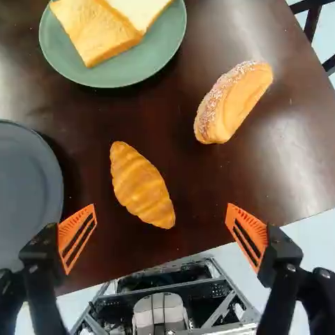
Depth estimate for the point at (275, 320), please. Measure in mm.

~77 mm

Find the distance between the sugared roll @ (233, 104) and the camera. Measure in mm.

~220 mm

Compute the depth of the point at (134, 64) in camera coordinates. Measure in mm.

~284 mm

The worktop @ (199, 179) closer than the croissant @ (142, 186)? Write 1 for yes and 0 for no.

0

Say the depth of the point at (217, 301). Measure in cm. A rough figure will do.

~56 cm

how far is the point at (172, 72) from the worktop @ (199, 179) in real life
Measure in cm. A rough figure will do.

~18 cm

